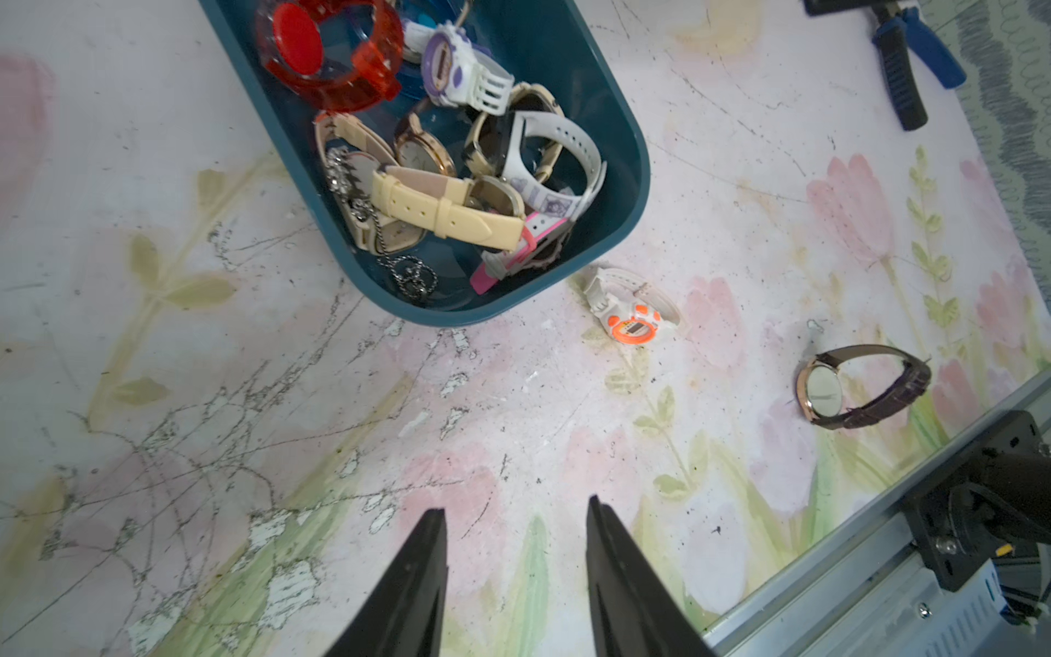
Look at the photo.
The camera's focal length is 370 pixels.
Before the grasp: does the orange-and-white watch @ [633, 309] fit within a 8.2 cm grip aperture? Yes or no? Yes.
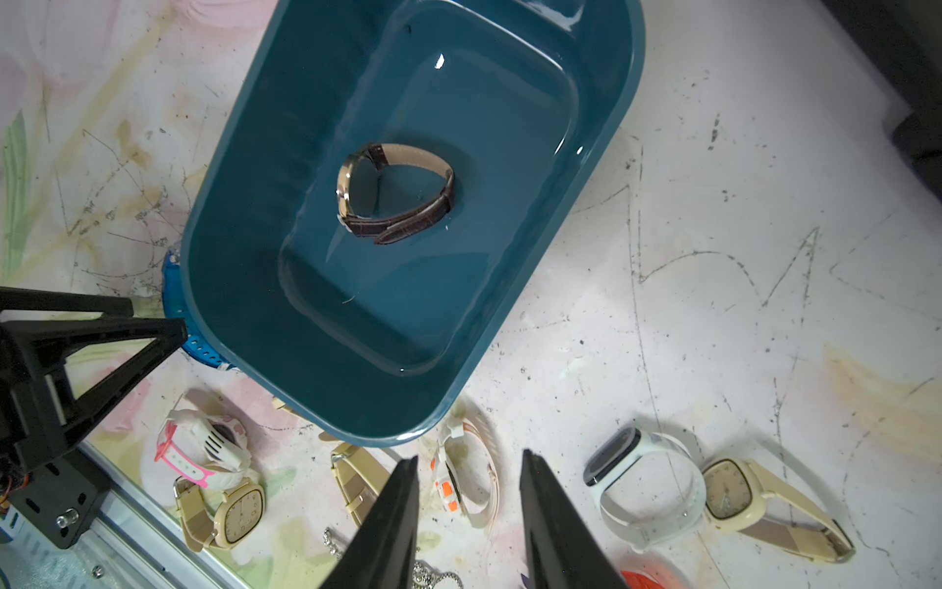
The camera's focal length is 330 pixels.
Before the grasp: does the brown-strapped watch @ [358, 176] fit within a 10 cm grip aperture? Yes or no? Yes.
